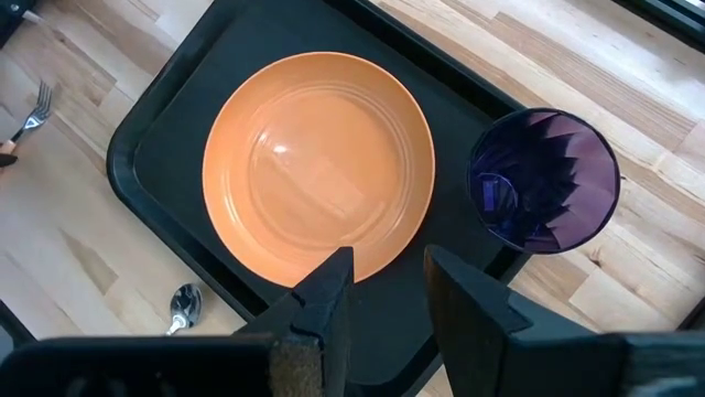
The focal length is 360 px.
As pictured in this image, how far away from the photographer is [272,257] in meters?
0.386

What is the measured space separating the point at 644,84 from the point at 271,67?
1.281 feet

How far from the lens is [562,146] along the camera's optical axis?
25.4cm

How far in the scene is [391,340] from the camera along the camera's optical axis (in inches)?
14.97

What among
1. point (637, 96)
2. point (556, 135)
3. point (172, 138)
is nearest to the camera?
point (556, 135)

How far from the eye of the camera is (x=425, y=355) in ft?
1.196

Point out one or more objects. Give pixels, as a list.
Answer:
- purple cup (541,183)

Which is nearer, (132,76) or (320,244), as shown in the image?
(320,244)

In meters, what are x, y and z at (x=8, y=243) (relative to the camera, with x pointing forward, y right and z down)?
(0.467, -0.464, 0.058)

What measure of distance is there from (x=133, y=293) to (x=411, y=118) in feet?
1.279

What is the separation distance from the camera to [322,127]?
40.6cm

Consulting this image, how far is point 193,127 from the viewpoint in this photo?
1.429 ft

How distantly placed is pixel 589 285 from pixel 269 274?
326 millimetres

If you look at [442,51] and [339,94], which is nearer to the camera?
[442,51]

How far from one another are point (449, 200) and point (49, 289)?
0.512 metres

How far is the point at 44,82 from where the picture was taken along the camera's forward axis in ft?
1.570

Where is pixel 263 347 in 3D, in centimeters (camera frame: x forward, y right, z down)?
(3.4, -0.9, 1.4)

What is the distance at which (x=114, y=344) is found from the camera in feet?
0.112
